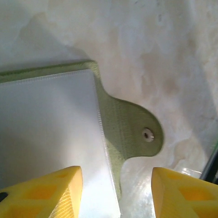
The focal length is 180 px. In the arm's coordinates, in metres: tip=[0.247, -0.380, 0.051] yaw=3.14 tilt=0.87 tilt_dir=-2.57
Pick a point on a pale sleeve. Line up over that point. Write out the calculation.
Pale sleeve: pixel (37, 128)
Where the gripper would land: (87, 164)
Offset right in the picture ~ -0.032 m
Offset up in the picture ~ 0.026 m
Picture right, in the arm's axes = (cos(yaw), sin(yaw)) = (cos(3.14), sin(3.14)) = (-1.000, 0.002)
Picture up, in the arm's axes = (-sin(yaw), cos(yaw)) = (-0.002, -1.000)
Move = offset right * picture right + offset up * picture up = -0.032 * (-1.000, 0.002) + 0.026 * (-0.002, -1.000) = (0.032, -0.026) m
New position = tip + move = (0.247, -0.380) + (0.032, -0.026) = (0.279, -0.406) m
Distance to move = sqrt(0.032**2 + (-0.026)**2) = 0.041 m
Lined up to begin with (within 0.02 m)? 0.041 >= 0.02, so no
